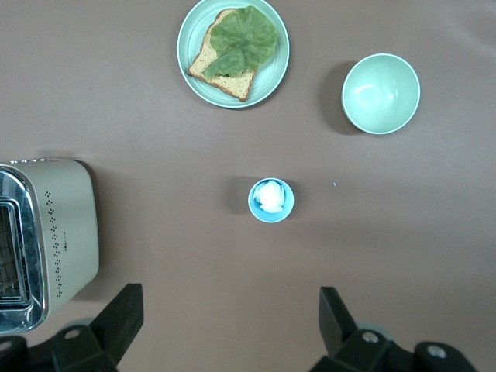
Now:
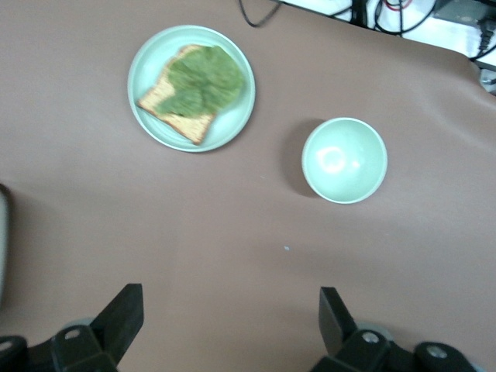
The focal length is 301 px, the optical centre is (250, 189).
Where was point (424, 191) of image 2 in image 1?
[458, 115]
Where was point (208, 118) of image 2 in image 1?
[251, 74]
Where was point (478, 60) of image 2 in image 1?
out of view
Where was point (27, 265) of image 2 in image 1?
[114, 227]
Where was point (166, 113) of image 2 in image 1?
[213, 76]
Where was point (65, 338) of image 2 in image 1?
on the gripper
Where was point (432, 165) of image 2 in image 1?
[463, 88]
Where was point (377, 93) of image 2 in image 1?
[404, 27]
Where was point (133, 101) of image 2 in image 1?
[182, 70]
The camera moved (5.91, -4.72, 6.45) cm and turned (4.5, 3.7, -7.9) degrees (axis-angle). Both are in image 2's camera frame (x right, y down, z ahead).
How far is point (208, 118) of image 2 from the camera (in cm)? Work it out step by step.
Same point in image 1: (251, 74)
Lens distortion: small
Without the rotation = (251, 74) rotated by (-4.5, -3.7, 7.9) degrees = (246, 100)
Parallax in x = 246 - 208 = 38 px
Pixels from centre = 246 - 250 = -4 px
Depth = (focal length · move right - pixels from centre · move ahead) / parallax = (301 · 5.91 - (-4) · 6.45) / 38 = (1778.91 - (-25.8)) / 38 = 1804.71 / 38 = 47.5 cm
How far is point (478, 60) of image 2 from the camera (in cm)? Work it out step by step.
Same point in image 1: out of view, so can't triangulate
Depth ≈ 52.3 cm
